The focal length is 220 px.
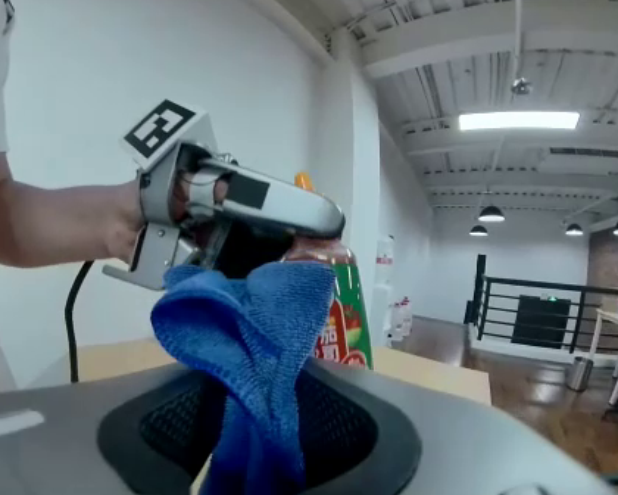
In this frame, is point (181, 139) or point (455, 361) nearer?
point (181, 139)

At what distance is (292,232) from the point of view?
0.144m

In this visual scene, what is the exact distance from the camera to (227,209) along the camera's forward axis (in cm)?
13.2

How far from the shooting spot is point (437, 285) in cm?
531.3

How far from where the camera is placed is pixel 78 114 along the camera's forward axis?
0.413m

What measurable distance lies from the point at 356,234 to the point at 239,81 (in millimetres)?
1111

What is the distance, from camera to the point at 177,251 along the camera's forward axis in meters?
0.138

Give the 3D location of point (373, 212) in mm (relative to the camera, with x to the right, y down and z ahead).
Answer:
(483, -257, 1676)

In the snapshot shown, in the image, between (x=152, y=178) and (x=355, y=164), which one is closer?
(x=152, y=178)

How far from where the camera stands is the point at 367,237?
5.197 feet

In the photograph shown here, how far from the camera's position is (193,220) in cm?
15.9

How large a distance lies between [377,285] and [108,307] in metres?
1.984

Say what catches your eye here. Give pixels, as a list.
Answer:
- blue cloth (252, 346)

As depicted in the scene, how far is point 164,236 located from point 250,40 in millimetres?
1432

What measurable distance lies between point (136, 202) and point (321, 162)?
4.812ft

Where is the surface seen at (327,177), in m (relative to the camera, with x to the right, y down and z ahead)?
(0.129, -0.461, 1.454)

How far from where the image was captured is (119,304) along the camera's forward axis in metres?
0.565

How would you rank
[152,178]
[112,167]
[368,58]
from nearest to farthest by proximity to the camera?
[152,178] < [112,167] < [368,58]
